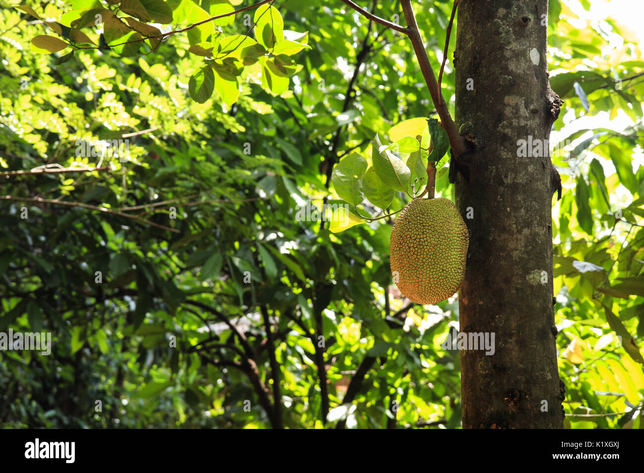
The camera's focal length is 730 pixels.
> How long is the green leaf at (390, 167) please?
Approximately 0.4 ft.
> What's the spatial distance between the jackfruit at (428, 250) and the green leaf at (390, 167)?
Close to 0.7 ft.
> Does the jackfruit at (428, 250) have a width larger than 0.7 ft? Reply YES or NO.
NO
